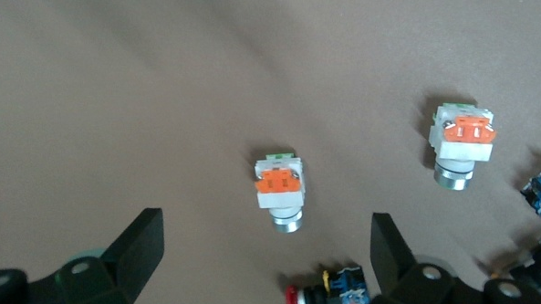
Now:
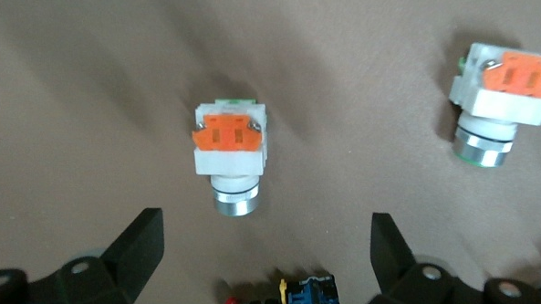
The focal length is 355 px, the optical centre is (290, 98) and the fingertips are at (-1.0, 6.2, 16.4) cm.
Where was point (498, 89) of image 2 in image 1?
[455, 141]
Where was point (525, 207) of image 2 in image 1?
[496, 210]
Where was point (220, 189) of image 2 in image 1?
[276, 216]
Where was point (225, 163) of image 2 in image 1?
[278, 200]
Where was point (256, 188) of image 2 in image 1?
[300, 213]
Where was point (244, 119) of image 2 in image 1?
[287, 172]
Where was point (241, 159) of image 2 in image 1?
[288, 197]
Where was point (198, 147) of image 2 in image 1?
[259, 191]
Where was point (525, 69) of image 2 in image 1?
[472, 126]
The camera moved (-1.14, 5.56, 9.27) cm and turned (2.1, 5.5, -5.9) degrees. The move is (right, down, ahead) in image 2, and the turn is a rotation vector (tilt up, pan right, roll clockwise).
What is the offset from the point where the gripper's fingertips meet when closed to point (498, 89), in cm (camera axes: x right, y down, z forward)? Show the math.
In image 1: (455, 141)
Lens distortion: small
Without the rotation = (455, 141) rotated by (-2.1, -5.5, 5.9) degrees = (410, 167)
Shift in x = 410 - 498 = -88 px
Pixels from centre = 410 - 290 = 120 px
Depth = (focal length × move right - pixels from centre × move ahead) / shift = (355 × (-1.14) - 120 × 9.27) / (-88) = (-404.7 - 1112.4) / (-88) = -1517.1 / (-88) = 17.2 cm
Right of the camera ≈ 10.2 cm
Down from the camera ≈ -0.4 cm
Offset = (right, down, depth) - fingertips = (10.2, -0.4, 17.2) - (-1.0, 6.2, 16.4) = (11.2, -6.6, 0.8) cm
Would the fingertips close on that exact spot? no
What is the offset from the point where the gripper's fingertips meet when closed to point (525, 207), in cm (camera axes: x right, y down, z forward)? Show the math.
In image 1: (496, 210)
Lens distortion: small
Without the rotation = (496, 210) rotated by (-2.1, -5.5, 5.9) degrees = (443, 237)
Shift in x = 443 - 525 = -82 px
Pixels from centre = 443 - 290 = 153 px
Depth = (focal length × move right - pixels from centre × move ahead) / shift = (355 × (-1.14) - 153 × 9.27) / (-82) = (-404.7 - 1418.31) / (-82) = -1823.01 / (-82) = 22.2 cm
Right of the camera ≈ 14.9 cm
Down from the camera ≈ 6.9 cm
Offset = (right, down, depth) - fingertips = (14.9, 6.9, 22.2) - (-1.0, 6.2, 16.4) = (15.9, 0.7, 5.8) cm
Would the fingertips close on that exact spot? no
